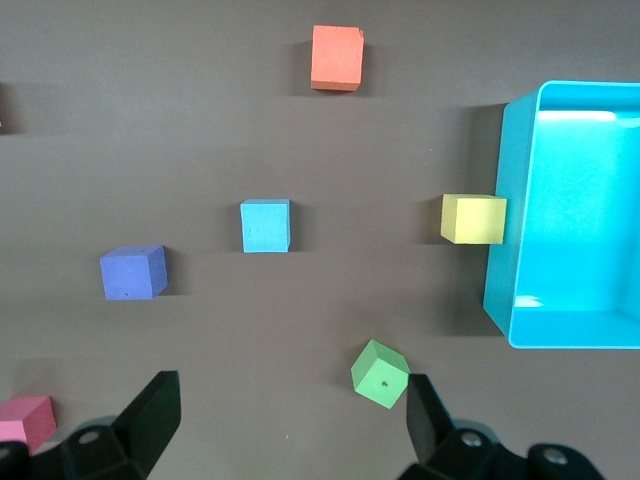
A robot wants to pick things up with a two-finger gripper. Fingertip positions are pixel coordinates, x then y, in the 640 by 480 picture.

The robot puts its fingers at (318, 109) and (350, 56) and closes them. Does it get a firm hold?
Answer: No

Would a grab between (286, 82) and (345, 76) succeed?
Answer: No

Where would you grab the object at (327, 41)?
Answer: [[303, 60], [367, 63]]

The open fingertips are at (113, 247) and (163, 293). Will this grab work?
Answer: Yes

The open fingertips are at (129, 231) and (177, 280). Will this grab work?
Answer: No

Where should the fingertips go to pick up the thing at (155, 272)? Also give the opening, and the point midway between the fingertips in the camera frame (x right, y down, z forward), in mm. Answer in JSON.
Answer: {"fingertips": [[137, 240], [138, 302]], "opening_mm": 88, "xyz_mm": [-253, 42, 528]}

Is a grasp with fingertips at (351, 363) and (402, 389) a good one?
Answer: Yes

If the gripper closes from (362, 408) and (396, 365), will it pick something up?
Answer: No

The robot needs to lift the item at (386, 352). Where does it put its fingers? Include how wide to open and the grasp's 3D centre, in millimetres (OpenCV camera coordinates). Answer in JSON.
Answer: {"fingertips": [[355, 359], [404, 382]], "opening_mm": 85, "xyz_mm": [86, 193, 573]}

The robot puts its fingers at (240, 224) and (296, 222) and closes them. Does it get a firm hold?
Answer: Yes

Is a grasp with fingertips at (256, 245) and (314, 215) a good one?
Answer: No

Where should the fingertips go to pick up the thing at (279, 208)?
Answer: [[238, 224], [297, 223]]

